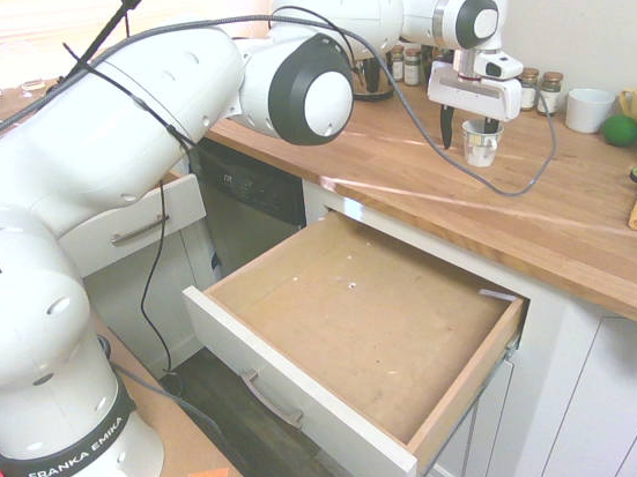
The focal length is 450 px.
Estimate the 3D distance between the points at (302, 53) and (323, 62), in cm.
2.4
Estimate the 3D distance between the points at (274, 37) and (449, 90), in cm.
48.6
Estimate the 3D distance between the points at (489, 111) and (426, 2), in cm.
23.4
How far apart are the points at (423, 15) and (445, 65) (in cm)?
17.5
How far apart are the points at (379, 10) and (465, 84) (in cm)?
37.1
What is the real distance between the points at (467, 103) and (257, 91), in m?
0.526
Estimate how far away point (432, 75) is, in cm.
92.6
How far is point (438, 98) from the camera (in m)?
0.935
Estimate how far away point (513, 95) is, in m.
0.815
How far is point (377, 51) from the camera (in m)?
0.593
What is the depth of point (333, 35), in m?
0.520
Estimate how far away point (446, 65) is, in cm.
91.0
